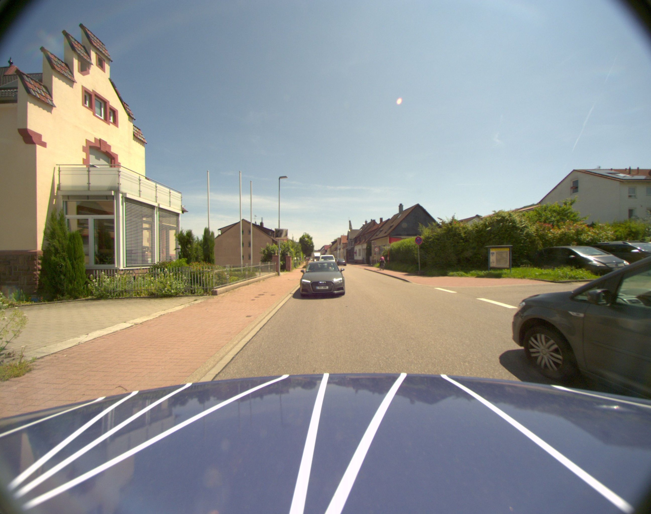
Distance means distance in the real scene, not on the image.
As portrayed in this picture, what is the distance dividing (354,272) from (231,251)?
3614cm

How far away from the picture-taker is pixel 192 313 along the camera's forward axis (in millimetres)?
6789

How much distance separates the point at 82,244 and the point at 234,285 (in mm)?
6038

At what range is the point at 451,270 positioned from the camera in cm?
1593

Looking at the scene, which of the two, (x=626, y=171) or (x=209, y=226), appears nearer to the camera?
(x=209, y=226)

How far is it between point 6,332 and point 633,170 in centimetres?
6128

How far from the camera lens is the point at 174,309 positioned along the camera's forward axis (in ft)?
23.6

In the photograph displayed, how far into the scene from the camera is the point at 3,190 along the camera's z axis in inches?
365

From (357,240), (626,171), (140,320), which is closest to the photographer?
(140,320)

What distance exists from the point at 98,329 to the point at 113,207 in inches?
368

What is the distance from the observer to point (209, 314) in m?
6.75

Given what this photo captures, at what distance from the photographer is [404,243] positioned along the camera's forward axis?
23.8 m

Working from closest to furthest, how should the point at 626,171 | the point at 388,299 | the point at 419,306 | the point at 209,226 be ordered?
1. the point at 419,306
2. the point at 388,299
3. the point at 209,226
4. the point at 626,171

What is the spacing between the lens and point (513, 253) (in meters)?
15.2

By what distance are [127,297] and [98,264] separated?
3.95 meters

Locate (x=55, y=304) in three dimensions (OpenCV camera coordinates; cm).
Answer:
(-1054, 176, 890)

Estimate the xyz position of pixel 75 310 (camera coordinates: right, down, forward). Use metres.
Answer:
(-8.46, 1.70, 7.68)

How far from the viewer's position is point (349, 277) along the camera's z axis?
17988mm

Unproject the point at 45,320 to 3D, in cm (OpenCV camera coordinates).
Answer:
(-782, 170, 635)

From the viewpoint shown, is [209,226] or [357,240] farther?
[357,240]

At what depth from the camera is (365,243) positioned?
4865cm

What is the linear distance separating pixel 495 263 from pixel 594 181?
34.9m

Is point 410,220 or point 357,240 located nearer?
point 410,220
